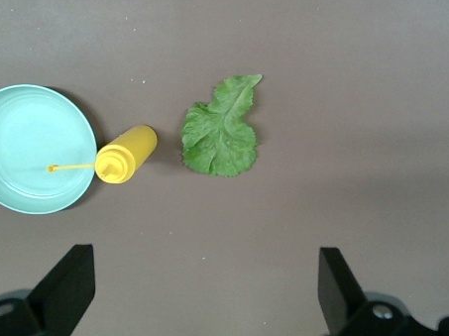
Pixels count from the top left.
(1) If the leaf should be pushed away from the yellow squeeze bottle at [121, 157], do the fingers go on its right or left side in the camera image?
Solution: left
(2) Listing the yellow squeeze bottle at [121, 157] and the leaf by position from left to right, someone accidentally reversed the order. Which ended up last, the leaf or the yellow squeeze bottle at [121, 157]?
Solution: the yellow squeeze bottle
